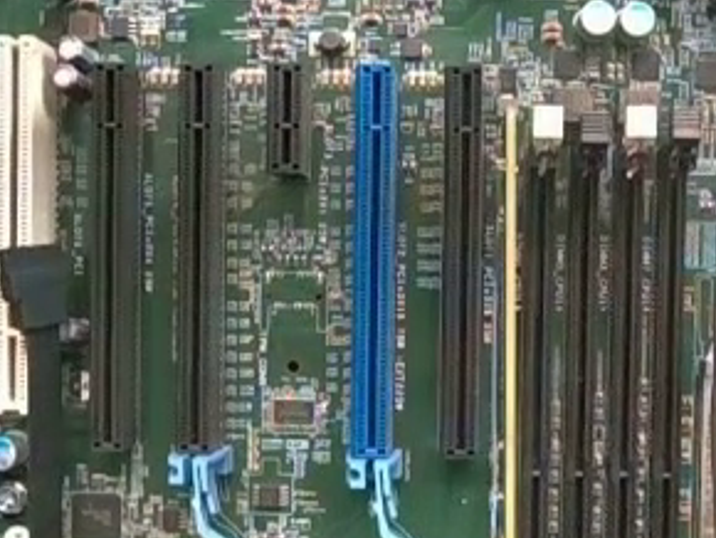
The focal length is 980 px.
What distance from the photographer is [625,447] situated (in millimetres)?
224

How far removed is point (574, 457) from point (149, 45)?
141 mm

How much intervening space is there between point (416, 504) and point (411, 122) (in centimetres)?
9.1

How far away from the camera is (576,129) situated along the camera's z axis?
225mm

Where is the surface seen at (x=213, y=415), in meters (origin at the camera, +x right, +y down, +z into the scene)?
(-0.034, 0.035, 0.232)

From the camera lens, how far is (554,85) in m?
0.229

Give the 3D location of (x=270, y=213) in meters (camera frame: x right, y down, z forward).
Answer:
(-0.020, -0.013, 0.236)

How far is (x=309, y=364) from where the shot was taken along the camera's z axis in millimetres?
234

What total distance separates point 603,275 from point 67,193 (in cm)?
13.0

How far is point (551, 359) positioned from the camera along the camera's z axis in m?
0.226

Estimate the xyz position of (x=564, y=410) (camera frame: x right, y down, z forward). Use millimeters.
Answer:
(49, 34, 226)

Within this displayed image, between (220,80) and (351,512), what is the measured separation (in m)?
0.107

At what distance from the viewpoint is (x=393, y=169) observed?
0.228 metres

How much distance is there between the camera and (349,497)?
23.3cm

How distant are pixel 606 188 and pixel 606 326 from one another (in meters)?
0.033

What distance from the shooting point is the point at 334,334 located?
23.4cm

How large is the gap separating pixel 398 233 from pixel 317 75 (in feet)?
0.139

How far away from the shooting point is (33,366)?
22.2 cm
